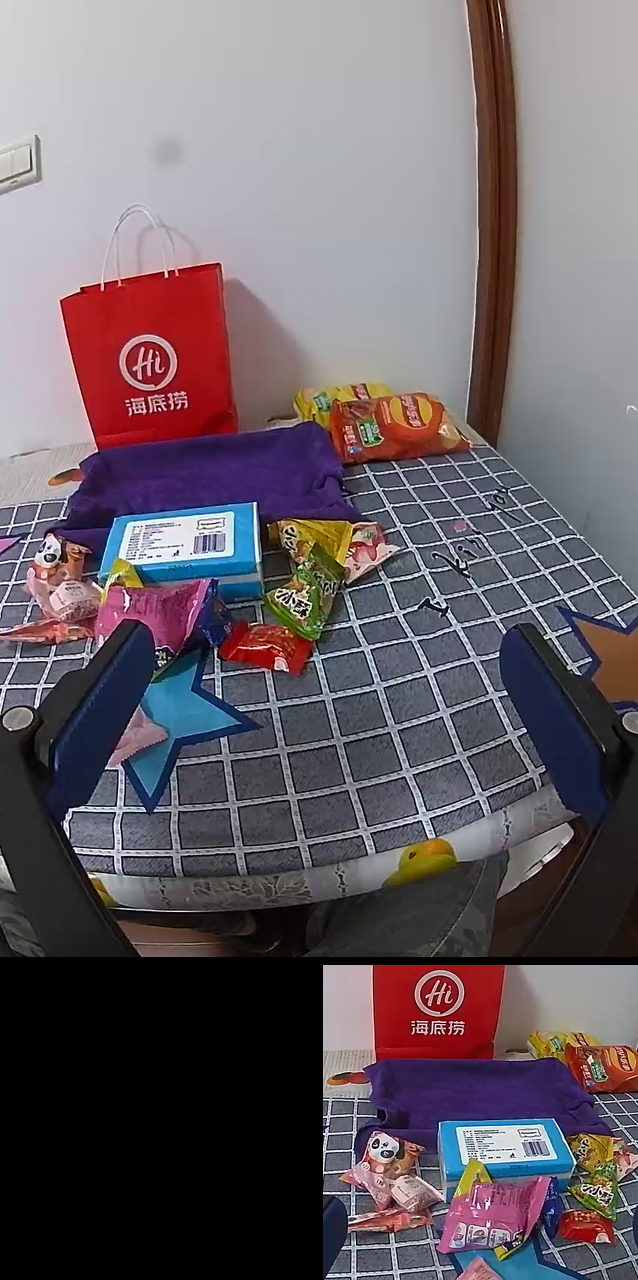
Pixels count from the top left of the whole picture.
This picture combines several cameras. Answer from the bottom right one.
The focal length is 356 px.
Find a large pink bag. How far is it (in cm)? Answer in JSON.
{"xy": [494, 1212], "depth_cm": 33.8}
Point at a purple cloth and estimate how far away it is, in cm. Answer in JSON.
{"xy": [479, 1091], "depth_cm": 61.5}
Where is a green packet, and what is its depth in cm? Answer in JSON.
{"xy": [595, 1189], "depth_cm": 40.9}
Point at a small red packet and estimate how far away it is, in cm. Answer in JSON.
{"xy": [586, 1227], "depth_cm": 36.8}
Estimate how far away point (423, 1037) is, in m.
0.62
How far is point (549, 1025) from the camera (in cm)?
81.8
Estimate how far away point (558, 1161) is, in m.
0.41
